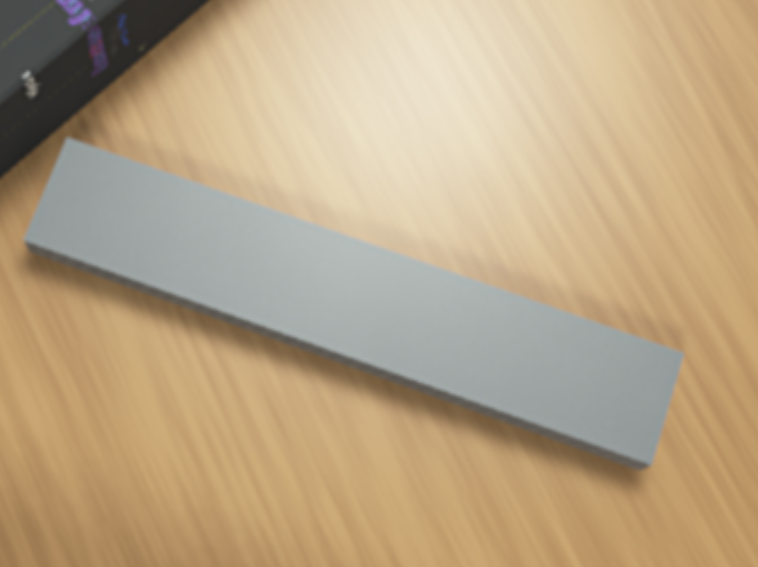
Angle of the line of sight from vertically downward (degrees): 16 degrees
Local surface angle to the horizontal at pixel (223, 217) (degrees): 0 degrees
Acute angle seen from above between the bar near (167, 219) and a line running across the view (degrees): 19 degrees
